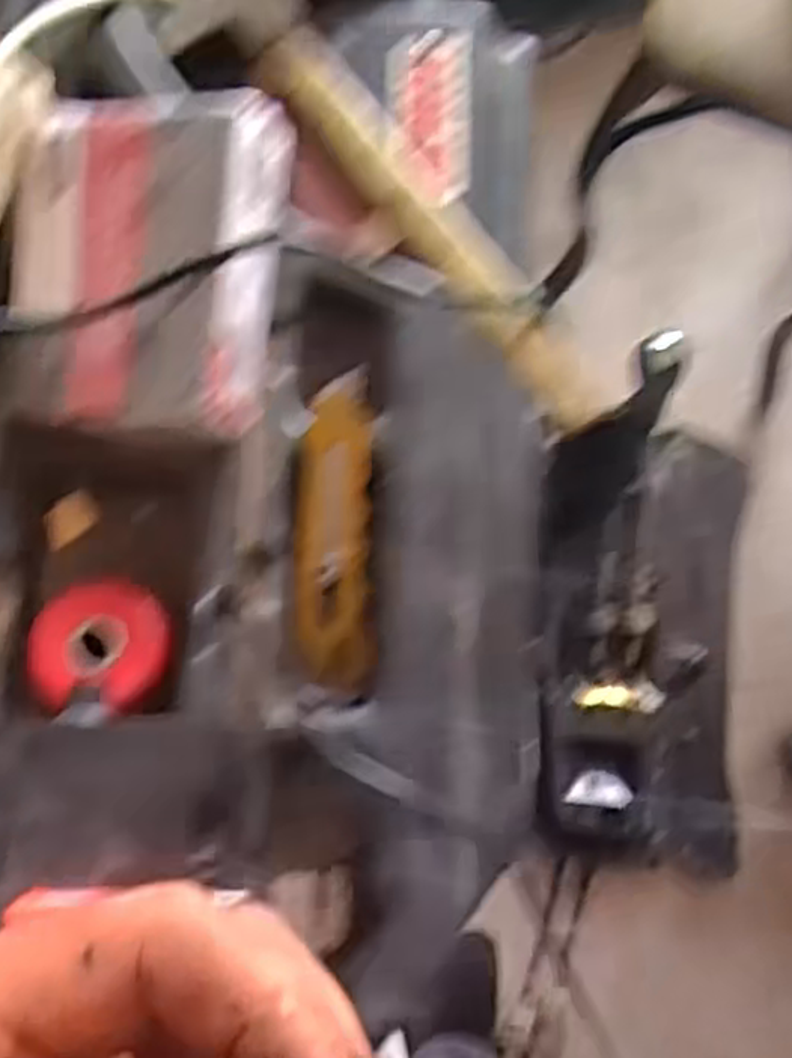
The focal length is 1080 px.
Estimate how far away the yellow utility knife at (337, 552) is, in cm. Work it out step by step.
Opposite edges: (337, 378), (337, 691)
True size parallel to the image plane ≈ 14.6 cm
Size in pixels = 691 - 378 = 313 px
Depth = focal length × true size / size in pixels = 1080 × 14.6 / 313 = 50.4 cm
